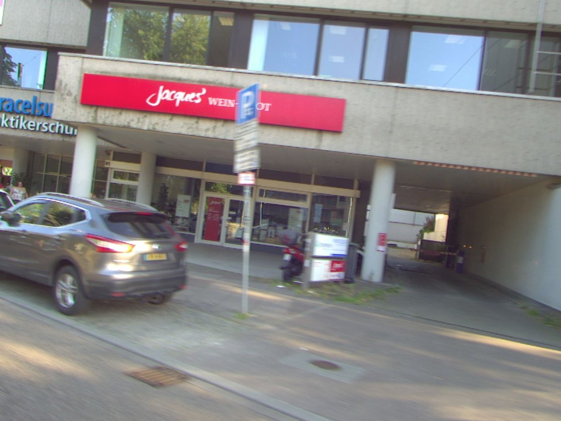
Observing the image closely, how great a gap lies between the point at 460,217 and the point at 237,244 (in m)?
13.8

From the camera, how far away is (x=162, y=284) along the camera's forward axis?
6.40 m

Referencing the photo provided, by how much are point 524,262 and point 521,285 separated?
0.70 meters

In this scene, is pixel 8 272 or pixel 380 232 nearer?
pixel 8 272

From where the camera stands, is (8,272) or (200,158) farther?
(200,158)

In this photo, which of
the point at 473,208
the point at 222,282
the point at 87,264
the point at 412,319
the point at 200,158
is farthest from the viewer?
the point at 473,208

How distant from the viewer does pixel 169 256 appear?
6.52 m

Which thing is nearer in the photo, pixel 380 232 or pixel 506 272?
pixel 380 232

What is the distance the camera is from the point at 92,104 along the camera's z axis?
44.5 feet

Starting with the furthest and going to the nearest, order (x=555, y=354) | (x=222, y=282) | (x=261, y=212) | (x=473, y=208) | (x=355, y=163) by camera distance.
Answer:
1. (x=261, y=212)
2. (x=473, y=208)
3. (x=355, y=163)
4. (x=222, y=282)
5. (x=555, y=354)

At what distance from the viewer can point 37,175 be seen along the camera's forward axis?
26.2 m

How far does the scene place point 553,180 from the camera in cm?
1265

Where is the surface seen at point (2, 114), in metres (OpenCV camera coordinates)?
(-11.90, -3.95, 19.24)

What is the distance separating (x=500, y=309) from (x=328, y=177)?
9130 mm

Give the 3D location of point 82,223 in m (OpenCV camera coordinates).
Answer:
(-2.73, 0.18, 6.15)

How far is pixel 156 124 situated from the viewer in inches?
528

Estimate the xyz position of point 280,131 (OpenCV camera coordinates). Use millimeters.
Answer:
(11, -2202, 13039)

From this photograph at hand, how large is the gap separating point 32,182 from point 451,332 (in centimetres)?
2535

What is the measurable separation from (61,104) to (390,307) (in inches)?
445

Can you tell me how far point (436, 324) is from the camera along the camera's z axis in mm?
8074

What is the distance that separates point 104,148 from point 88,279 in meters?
14.8

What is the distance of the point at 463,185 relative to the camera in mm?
16125

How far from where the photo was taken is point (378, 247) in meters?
13.1
